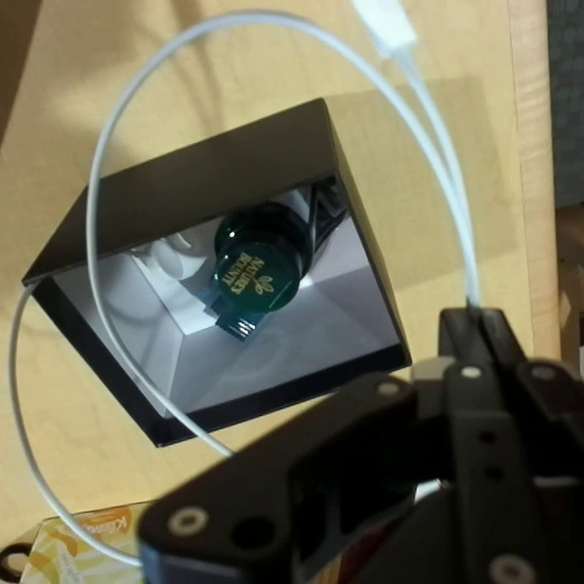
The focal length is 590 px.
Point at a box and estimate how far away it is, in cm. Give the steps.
Location: (328, 339)
Edges: (194, 144), (290, 404)
Apparent size = √((290 − 194)² + (404 − 144)²) = 277 px
Actual size ≈ 15.5 cm
Depth = focal length × actual size / apparent size = 590 × 15.5 / 277 = 33.0 cm
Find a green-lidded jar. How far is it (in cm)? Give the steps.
Location: (263, 238)
Edges: (217, 256), (313, 258)
Apparent size = √((313 − 217)² + (258 − 256)²) = 96 px
Actual size ≈ 4.7 cm
Depth = focal length × actual size / apparent size = 590 × 4.7 / 96 = 28.9 cm
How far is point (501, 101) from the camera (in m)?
0.356
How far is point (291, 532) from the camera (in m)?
0.087
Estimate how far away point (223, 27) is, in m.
0.317
